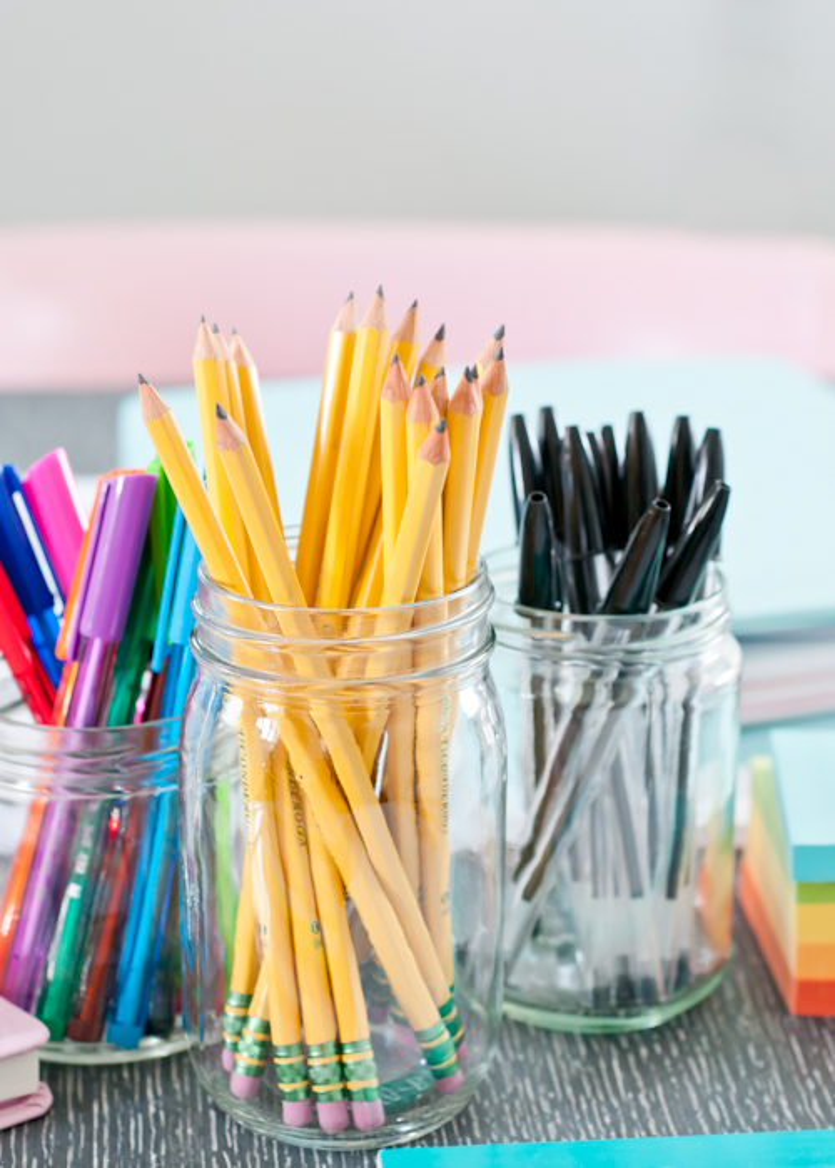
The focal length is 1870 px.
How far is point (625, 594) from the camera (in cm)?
52.6
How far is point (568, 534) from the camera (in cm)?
53.5
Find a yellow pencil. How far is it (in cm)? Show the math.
Location: (318, 666)
Endpoints: (227, 421), (438, 1006)
Span in pixels = sqrt((438 - 227)**2 + (1006 - 421)**2) = 622 px
Physical span ~ 15.9 cm
Distance = focal length * physical span / span in pixels = 1870 * 15.9 / 622 = 47.8 cm
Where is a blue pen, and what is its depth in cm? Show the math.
Location: (157, 831)
Endpoints: (127, 1047), (192, 536)
Span in pixels = sqrt((192 - 127)**2 + (1047 - 536)**2) = 515 px
Physical span ~ 14.6 cm
Distance = focal length * physical span / span in pixels = 1870 * 14.6 / 515 = 53.0 cm
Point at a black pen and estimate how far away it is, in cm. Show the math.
Location: (581, 529)
Endpoints: (573, 426), (588, 611)
Span in pixels = sqrt((588 - 573)**2 + (611 - 426)**2) = 186 px
Physical span ~ 5.4 cm
Distance = focal length * physical span / span in pixels = 1870 * 5.4 / 186 = 54.3 cm
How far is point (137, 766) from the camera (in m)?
0.527
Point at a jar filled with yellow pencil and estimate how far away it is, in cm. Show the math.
Location: (341, 743)
Endpoints: (341, 1143), (348, 302)
Span in pixels = sqrt((348 - 341)**2 + (1143 - 302)**2) = 841 px
Physical span ~ 22.0 cm
Distance = focal length * physical span / span in pixels = 1870 * 22.0 / 841 = 48.9 cm
